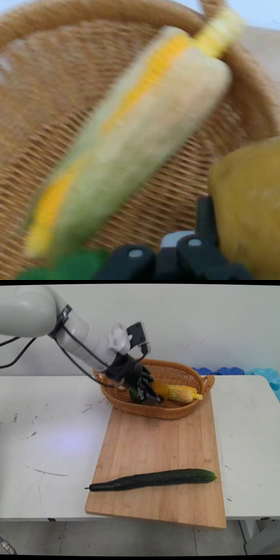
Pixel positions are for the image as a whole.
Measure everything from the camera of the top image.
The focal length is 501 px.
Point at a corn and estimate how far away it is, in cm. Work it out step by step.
Location: (135, 141)
Endpoints: (26, 254), (235, 15)
Span in the image = sqrt((235 - 26)^2 + (254 - 15)^2) = 317 px
True span: about 20.4 cm
Depth = focal length * true span / span in the image = 501 * 20.4 / 317 = 32.2 cm
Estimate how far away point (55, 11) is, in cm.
34.7
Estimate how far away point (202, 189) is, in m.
0.351
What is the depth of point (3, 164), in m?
0.377
